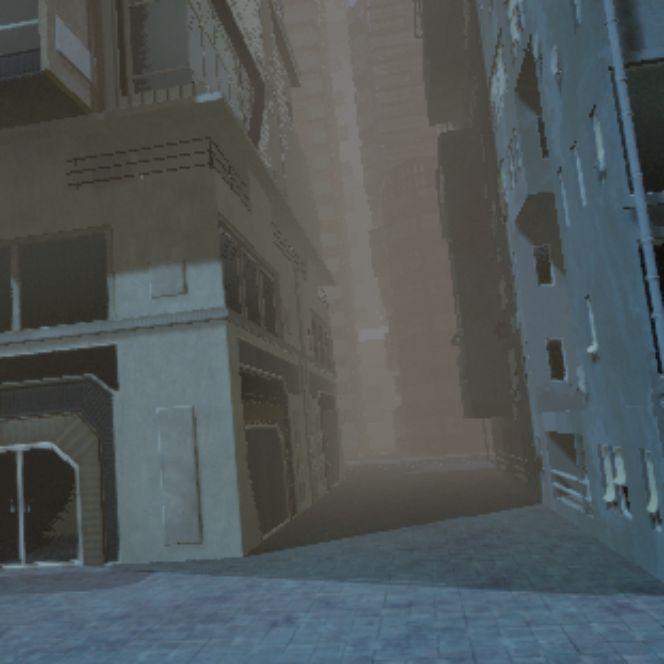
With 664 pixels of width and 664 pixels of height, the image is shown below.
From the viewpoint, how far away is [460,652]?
8.74 m

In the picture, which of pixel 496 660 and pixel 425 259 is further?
pixel 425 259

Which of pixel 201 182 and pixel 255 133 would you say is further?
pixel 255 133

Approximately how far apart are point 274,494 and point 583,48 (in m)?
14.9

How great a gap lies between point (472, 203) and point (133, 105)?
1491 cm

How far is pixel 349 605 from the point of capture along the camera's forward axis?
37.6 feet

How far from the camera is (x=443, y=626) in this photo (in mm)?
9878

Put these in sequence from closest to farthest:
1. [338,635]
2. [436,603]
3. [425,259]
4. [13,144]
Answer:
[338,635]
[436,603]
[13,144]
[425,259]

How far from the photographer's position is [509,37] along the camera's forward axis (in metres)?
19.6

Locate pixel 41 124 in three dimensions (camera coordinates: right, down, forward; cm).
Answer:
(-809, -572, 1854)

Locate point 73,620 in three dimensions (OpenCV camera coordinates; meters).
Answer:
(-4.60, 5.10, 11.79)

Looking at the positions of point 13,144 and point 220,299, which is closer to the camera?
point 220,299

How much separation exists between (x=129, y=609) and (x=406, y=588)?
5073 mm

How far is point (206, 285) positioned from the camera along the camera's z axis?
17868 millimetres

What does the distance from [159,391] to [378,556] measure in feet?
22.7

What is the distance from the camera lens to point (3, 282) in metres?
18.8

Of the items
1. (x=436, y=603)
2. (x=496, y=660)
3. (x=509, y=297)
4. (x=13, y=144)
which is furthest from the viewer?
(x=509, y=297)

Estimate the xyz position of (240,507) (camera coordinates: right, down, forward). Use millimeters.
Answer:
(-2372, 4430, 17109)

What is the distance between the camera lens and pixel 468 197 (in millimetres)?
28614

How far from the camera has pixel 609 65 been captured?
11.7 meters

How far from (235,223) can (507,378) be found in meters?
13.3

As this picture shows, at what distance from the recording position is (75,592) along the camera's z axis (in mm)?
14129

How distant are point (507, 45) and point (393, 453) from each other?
54.9 meters
